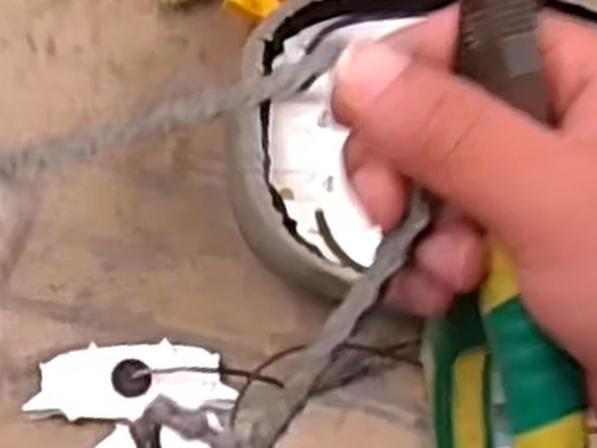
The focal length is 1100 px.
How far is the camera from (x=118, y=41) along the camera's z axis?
97.3cm

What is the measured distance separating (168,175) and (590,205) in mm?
703

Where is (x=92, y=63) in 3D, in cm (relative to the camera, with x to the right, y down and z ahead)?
(-18.2, -14.3, 96.1)

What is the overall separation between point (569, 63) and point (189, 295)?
0.637m

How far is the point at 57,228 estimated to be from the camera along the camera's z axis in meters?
0.879

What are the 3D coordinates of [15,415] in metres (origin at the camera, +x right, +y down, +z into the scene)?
(-0.212, 0.144, 0.806)

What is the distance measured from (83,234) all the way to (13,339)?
0.103m

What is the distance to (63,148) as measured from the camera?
301 mm

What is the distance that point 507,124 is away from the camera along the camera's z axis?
0.247 meters

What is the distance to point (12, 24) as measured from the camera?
3.144ft

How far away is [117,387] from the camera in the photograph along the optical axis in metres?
0.814

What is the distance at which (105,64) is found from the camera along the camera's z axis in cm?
96.2

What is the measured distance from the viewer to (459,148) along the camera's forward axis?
24.4 centimetres

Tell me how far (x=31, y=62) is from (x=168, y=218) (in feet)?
0.627

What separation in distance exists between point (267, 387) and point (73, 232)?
201 mm

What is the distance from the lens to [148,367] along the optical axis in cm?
82.4

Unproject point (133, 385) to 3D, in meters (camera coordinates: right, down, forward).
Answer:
(-0.124, 0.122, 0.816)
